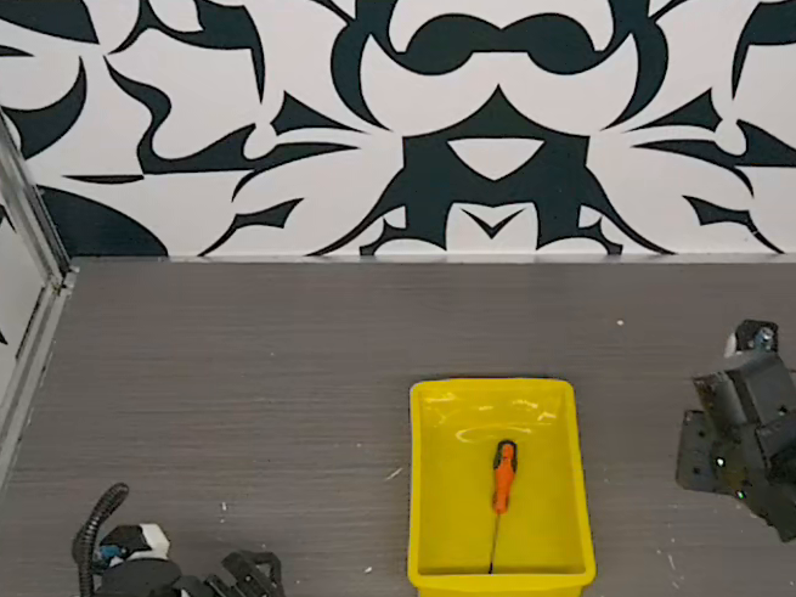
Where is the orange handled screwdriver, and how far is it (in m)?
(506, 460), 1.007 m
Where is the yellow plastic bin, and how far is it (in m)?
(500, 516), 0.983 m
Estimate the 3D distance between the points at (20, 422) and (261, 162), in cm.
43.2
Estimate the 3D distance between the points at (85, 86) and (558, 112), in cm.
55.9
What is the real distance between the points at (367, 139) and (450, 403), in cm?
34.8
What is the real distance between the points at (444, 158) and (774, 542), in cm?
67.0
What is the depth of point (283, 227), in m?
1.24
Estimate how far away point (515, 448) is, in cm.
102.5
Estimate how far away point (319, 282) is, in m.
1.26
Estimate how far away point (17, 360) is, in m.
1.21
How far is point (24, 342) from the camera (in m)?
1.22
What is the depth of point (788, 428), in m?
0.65
